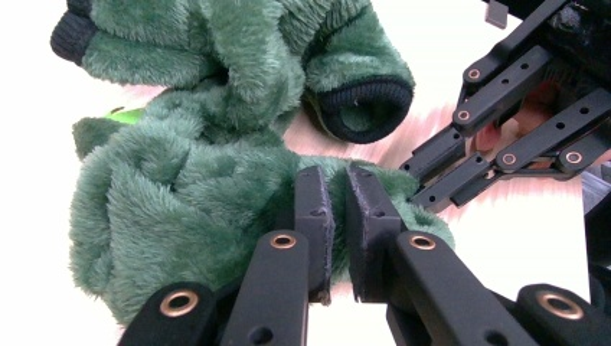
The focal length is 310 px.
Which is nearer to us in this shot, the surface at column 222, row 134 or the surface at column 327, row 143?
the surface at column 222, row 134
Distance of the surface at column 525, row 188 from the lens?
0.196 meters
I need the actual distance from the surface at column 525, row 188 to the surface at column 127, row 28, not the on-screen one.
0.228 meters
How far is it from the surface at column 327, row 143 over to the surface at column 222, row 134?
0.070 meters
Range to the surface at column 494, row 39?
0.282 meters
